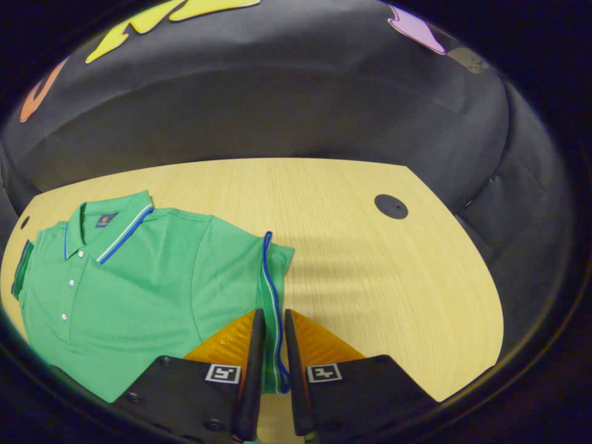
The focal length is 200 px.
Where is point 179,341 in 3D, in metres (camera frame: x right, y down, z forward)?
(-0.086, 0.106, 0.105)

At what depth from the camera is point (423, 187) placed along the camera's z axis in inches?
12.98

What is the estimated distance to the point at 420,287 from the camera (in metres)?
0.167

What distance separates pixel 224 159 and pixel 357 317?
0.337 meters

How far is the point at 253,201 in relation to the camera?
0.239 m

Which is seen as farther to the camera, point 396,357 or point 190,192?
point 190,192

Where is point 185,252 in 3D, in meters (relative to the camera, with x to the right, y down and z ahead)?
(-0.109, 0.034, 0.172)

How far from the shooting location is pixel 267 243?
189 millimetres

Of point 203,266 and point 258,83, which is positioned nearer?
point 203,266

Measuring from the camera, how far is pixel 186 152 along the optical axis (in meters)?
0.291

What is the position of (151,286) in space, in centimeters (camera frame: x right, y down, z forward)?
(-13.0, 6.7, 13.5)

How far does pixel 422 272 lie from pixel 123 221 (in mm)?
368

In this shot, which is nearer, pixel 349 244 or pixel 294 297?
pixel 294 297

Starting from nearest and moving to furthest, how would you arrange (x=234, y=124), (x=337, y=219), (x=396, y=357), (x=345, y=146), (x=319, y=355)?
(x=319, y=355) → (x=396, y=357) → (x=337, y=219) → (x=234, y=124) → (x=345, y=146)

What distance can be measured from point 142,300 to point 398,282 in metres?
0.242

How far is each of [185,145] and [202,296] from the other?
28.6 cm

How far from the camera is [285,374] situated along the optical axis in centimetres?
9.6

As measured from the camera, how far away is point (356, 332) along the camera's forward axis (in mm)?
132

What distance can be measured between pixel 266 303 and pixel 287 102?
1.012ft

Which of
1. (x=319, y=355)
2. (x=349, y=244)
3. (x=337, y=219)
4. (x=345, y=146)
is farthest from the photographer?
(x=345, y=146)

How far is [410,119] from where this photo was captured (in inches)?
11.58

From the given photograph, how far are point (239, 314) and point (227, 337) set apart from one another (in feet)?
0.141

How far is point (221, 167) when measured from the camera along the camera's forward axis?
0.299m
